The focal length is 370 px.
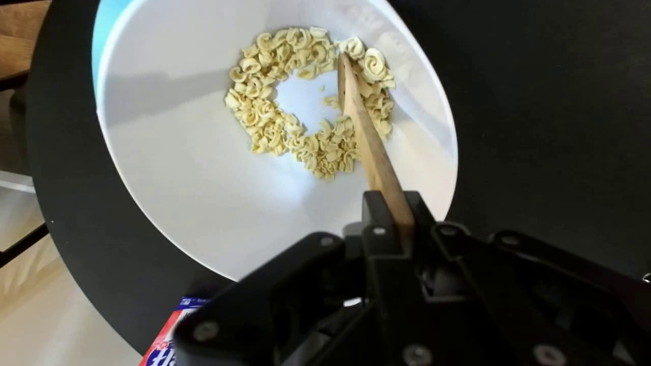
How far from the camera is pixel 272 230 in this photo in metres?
0.447

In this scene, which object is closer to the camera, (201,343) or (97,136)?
(201,343)

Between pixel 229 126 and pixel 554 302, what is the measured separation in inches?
14.85

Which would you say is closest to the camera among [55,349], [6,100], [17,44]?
[55,349]

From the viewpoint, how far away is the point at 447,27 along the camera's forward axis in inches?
14.49

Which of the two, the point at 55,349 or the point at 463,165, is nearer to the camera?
the point at 463,165

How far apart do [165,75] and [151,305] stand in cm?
53.0

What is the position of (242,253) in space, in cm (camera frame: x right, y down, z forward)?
(-9.6, 7.8, 41.8)

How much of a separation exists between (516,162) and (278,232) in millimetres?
287

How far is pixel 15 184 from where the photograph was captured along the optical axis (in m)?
1.636

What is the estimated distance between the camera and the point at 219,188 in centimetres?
43.4

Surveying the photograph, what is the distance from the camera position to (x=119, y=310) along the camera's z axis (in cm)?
72.4

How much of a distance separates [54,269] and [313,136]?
1.262 meters

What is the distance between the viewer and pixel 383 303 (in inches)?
3.41

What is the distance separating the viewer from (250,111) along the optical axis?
0.416 m

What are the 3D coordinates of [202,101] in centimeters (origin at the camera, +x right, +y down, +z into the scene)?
(-12.6, -8.3, 37.7)

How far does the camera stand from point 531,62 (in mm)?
370
